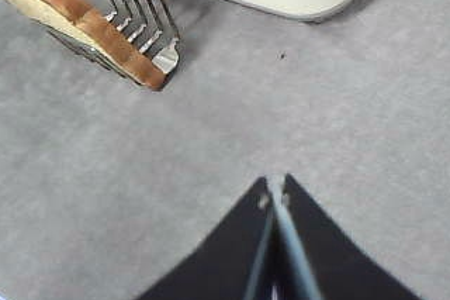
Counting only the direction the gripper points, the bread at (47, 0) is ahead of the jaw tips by 29.3 centimetres.
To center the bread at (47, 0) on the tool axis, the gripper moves 14.7 centimetres left and 3.4 centimetres down.
